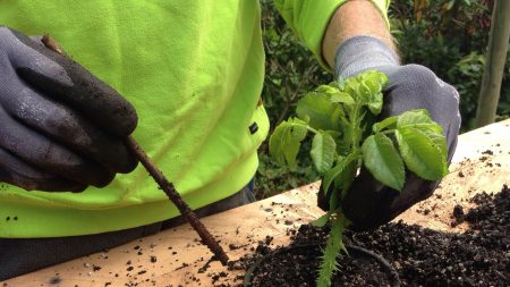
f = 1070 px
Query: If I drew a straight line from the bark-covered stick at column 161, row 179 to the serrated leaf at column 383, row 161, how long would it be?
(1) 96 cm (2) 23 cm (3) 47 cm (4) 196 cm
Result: 2
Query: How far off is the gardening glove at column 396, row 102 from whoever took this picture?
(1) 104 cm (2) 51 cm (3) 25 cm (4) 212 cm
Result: 1
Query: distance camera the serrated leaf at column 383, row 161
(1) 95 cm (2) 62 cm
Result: 1
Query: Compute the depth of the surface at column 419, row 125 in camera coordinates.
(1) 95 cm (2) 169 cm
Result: 1
